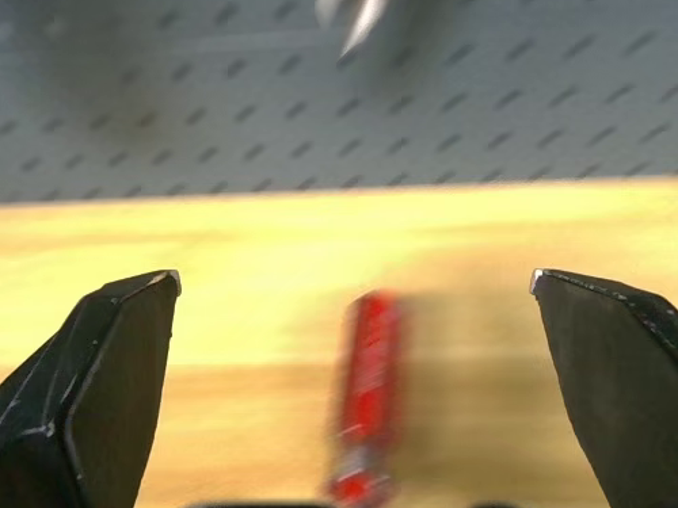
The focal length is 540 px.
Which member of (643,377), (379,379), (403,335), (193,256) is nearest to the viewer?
(643,377)

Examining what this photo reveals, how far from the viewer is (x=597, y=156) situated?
0.261 m

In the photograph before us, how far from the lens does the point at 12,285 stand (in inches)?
10.42

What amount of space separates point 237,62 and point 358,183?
0.088 meters

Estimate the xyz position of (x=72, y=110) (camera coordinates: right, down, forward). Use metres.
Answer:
(-0.126, -0.068, 0.244)

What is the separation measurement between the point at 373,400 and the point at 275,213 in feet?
0.396

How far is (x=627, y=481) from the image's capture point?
0.079 meters

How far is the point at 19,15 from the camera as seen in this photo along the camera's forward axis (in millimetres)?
206

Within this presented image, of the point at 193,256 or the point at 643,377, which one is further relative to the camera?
the point at 193,256

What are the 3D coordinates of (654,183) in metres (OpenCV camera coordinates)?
(0.158, -0.036, 0.273)

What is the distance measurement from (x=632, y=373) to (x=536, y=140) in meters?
0.196

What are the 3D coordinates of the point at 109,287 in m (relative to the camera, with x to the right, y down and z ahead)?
(-0.038, 0.006, 0.087)

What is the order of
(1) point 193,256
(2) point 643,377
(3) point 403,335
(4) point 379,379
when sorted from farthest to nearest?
(1) point 193,256 > (3) point 403,335 > (4) point 379,379 > (2) point 643,377

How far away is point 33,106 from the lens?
24.3 cm

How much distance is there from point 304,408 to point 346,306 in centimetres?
4.9

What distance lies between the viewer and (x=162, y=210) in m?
0.286

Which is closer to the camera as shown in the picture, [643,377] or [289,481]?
[643,377]

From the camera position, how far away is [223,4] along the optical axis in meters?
0.202

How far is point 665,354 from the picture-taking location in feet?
0.238

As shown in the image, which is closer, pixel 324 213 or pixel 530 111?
pixel 530 111

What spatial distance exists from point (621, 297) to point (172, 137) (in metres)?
0.223

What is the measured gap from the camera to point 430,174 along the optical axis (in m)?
0.272

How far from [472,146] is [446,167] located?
17mm
